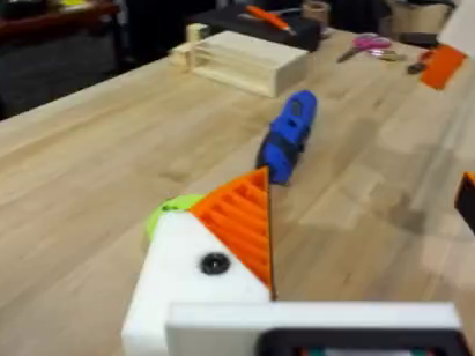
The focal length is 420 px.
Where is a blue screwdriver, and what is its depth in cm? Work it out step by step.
Location: (287, 138)
Edge pixels: (269, 128), (305, 143)
Size in the image = √((305 - 269)² + (143 - 128)²) = 39 px
True size ≈ 5.0 cm
Distance from the camera = focal length × true size / size in the image = 420 × 5.0 / 39 = 53.8 cm
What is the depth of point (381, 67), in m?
0.842
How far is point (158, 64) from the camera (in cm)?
81.0
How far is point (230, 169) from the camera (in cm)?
53.0
